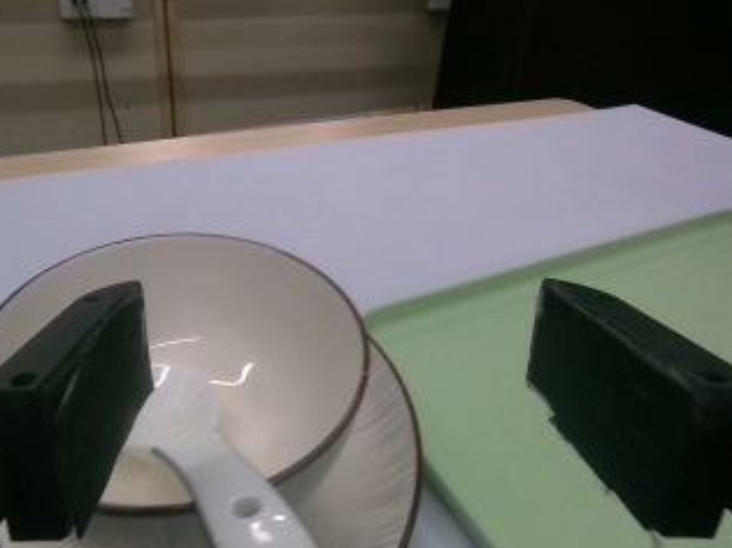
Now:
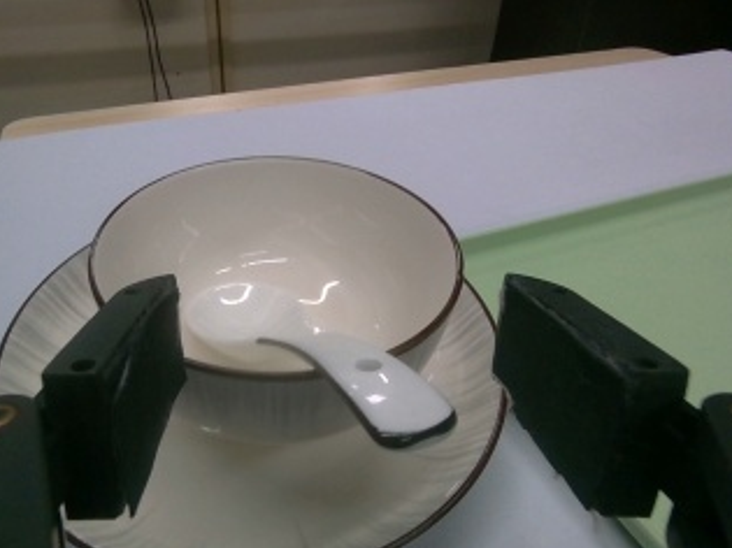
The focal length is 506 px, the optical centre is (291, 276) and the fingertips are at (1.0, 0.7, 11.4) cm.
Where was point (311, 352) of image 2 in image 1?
[192, 482]
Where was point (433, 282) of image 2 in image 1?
[341, 372]
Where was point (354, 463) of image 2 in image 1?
out of view
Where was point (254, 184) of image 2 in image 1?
[171, 261]
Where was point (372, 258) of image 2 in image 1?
[287, 340]
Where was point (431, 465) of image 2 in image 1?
out of view
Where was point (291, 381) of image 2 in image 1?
[170, 516]
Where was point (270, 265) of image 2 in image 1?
[188, 344]
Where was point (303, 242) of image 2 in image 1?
[222, 320]
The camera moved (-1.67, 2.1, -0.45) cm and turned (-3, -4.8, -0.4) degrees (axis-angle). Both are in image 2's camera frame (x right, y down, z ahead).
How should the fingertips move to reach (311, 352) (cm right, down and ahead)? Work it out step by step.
Same point in image 1: (192, 482)
Lens distortion: small
Without the rotation = (192, 482) rotated by (3, 4.8, 0.4) degrees = (236, 449)
Parallax in y = 449 − 352 = 97 px
Pixels from centre = 449 − 276 = 173 px
Depth = (focal length × move down − pixels from centre × move ahead) / parallax = (506 × 2.1 − 173 × (-0.45)) / 97 = (1062.6 − (-77.85)) / 97 = 1140.45 / 97 = 11.8 cm
Right of the camera = (x − centre x) × depth / focal length = (311 − 291) × 11.8 / 506 = 0.5 cm
Down from the camera = (y − centre y) × depth / focal length = (352 − 276) × 11.8 / 506 = 1.8 cm
Offset = (right, down, depth) − fingertips = (0.5, 1.8, 11.8) − (1.0, 0.7, 11.4) = (-0.5, 1.1, 0.4) cm
Is that point where the fingertips would close? maybe
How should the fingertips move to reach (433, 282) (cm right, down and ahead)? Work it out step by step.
Same point in image 1: (341, 372)
Lens distortion: small
Without the rotation = (341, 372) rotated by (3, 4.8, 0.4) degrees = (383, 346)
Parallax in y = 346 − 282 = 64 px
Pixels from centre = 346 − 276 = 70 px
Depth = (focal length × move down − pixels from centre × move ahead) / parallax = (506 × 2.1 − 70 × (-0.45)) / 64 = (1062.6 − (-31.5)) / 64 = 1094.1 / 64 = 17.1 cm
Right of the camera = (x − centre x) × depth / focal length = (433 − 291) × 17.1 / 506 = 4.8 cm
Down from the camera = (y − centre y) × depth / focal length = (282 − 276) × 17.1 / 506 = 0.2 cm
Offset = (right, down, depth) − fingertips = (4.8, 0.2, 17.1) − (1.0, 0.7, 11.4) = (3.8, -0.5, 5.7) cm
Is that point where the fingertips would close? no
